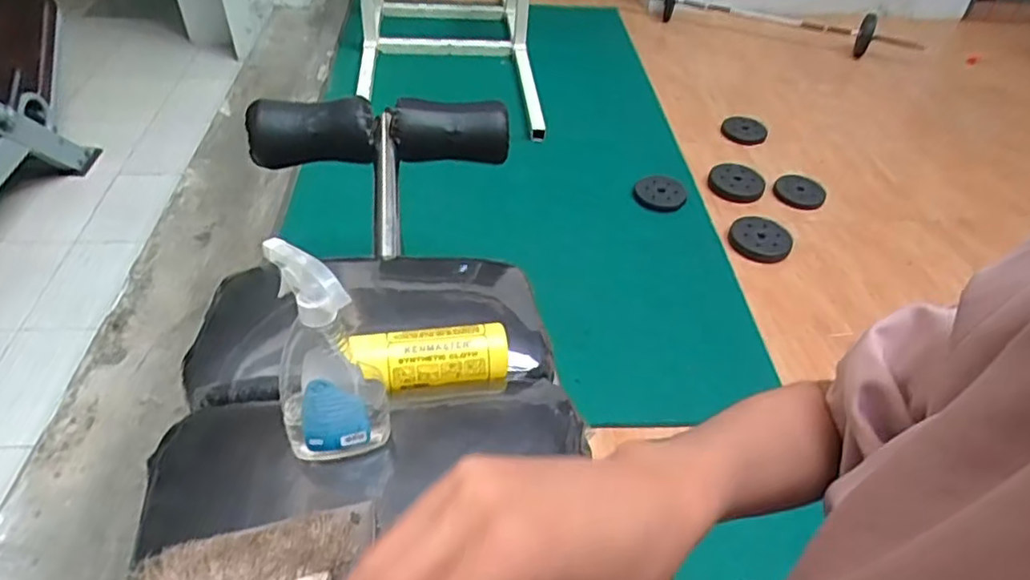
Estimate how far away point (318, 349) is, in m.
0.550
